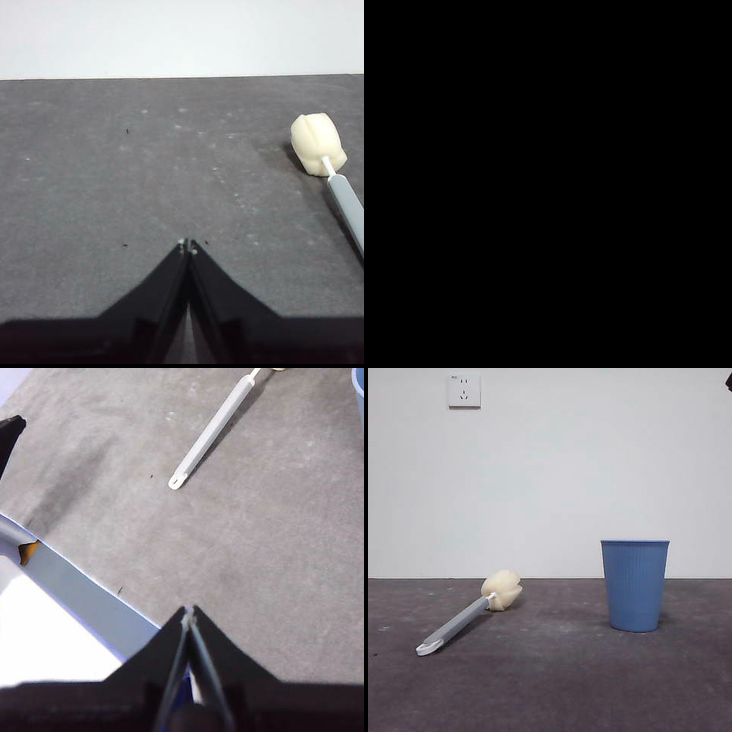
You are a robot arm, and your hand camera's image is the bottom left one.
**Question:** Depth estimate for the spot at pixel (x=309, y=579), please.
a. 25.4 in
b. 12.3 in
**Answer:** b

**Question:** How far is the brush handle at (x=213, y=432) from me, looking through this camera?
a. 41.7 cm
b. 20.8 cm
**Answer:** a

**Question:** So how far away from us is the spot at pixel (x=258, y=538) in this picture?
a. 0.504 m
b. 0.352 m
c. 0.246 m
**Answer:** b

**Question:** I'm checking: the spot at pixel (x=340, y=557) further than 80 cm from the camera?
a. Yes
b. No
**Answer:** b

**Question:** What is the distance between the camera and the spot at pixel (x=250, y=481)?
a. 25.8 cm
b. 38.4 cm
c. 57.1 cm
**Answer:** b

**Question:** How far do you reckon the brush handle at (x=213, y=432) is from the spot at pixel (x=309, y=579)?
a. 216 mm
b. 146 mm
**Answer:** a

